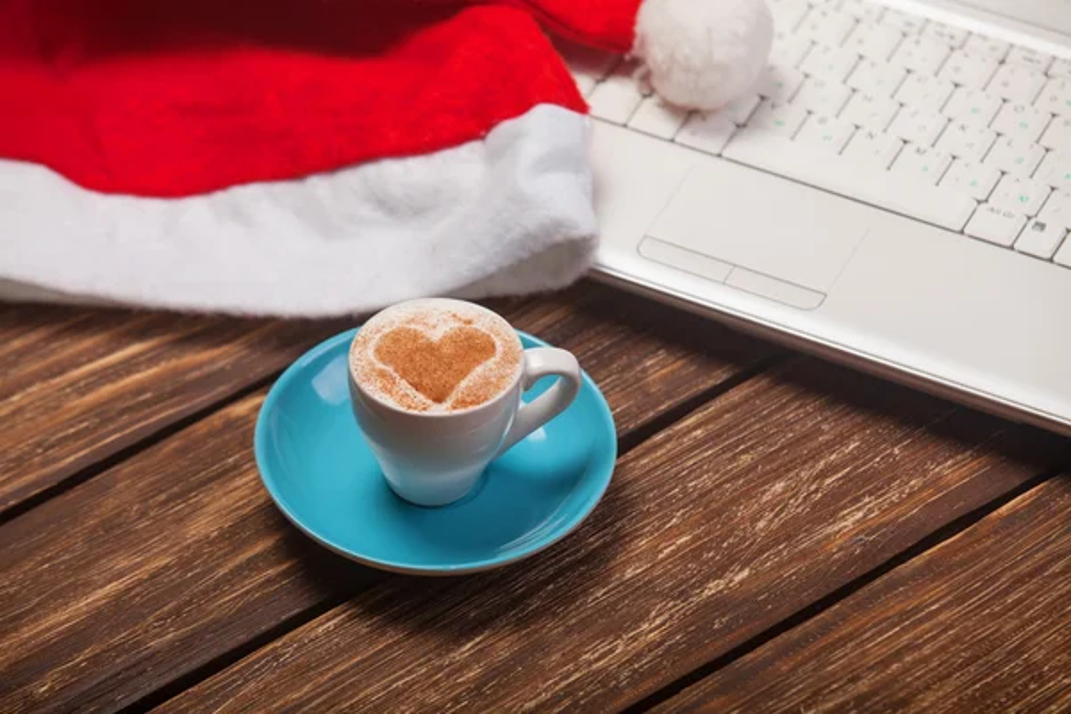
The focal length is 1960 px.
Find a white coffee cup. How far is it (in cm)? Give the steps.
Location: (464, 431)
Opposite edges: (379, 463), (579, 372)
Size in pixels = sqrt((579 - 379)^2 + (463 - 372)^2) = 220 px
Physical size ≈ 7.4 cm
Depth = focal length * physical size / size in pixels = 1960 * 7.4 / 220 = 65.9 cm
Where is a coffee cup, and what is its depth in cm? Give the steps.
Location: (448, 393)
Opposite edges: (356, 416), (577, 363)
Size in pixels = sqrt((577 - 356)^2 + (416 - 363)^2) = 227 px
Physical size ≈ 7.6 cm
Depth = focal length * physical size / size in pixels = 1960 * 7.6 / 227 = 65.6 cm
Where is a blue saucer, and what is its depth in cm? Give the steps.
Location: (398, 527)
Opposite edges: (259, 456), (598, 498)
Size in pixels = sqrt((598 - 259)^2 + (498 - 456)^2) = 342 px
Physical size ≈ 12.1 cm
Depth = focal length * physical size / size in pixels = 1960 * 12.1 / 342 = 69.3 cm
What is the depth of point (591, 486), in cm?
68.3
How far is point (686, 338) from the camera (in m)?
0.756
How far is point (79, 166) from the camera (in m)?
0.798
